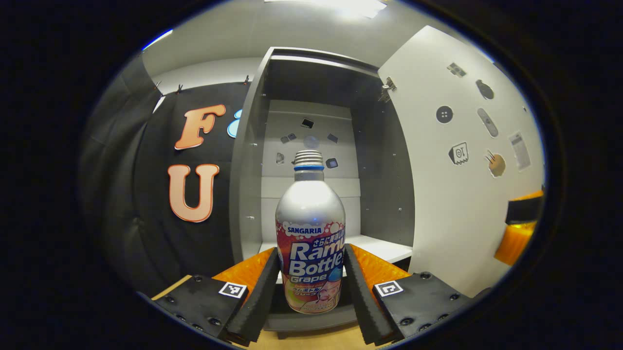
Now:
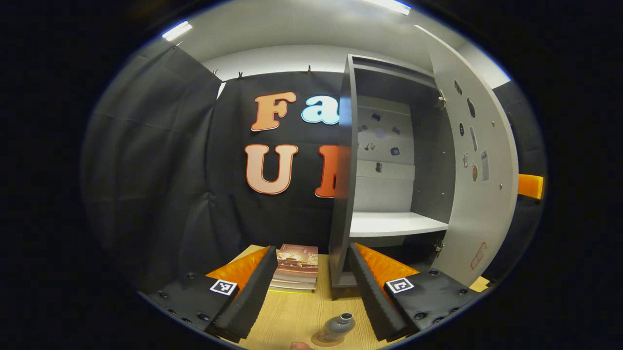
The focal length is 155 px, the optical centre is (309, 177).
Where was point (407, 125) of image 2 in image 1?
[347, 131]
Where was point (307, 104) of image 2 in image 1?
[236, 117]
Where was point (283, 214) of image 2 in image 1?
[208, 246]
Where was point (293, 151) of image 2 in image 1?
[214, 172]
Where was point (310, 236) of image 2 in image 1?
hidden
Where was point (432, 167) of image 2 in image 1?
[383, 177]
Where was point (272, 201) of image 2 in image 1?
[196, 229]
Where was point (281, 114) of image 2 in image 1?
[206, 130]
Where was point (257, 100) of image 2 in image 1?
[186, 114]
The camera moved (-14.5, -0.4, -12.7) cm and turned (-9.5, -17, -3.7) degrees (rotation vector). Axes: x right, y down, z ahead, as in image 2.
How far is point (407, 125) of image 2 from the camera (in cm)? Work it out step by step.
In image 1: (347, 131)
Lens distortion: too large to triangulate
Estimated depth ≈ 62.7 cm
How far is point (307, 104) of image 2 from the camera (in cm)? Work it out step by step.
In image 1: (236, 117)
Lens distortion: too large to triangulate
Estimated depth ≈ 83.7 cm
